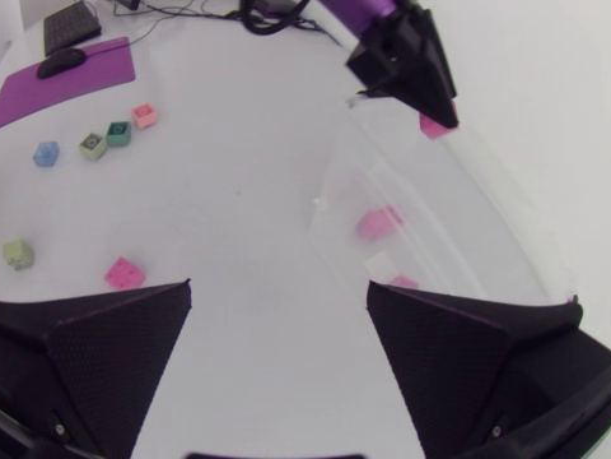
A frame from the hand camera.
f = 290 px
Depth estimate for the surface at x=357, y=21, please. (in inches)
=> 6.1
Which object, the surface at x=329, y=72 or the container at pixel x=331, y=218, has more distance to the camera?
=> surface at x=329, y=72
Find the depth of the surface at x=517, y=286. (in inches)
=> 10.8
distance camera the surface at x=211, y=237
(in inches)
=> 12.5
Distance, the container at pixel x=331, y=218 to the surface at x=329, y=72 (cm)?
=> 46.2
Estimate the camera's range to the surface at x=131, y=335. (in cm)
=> 6.0
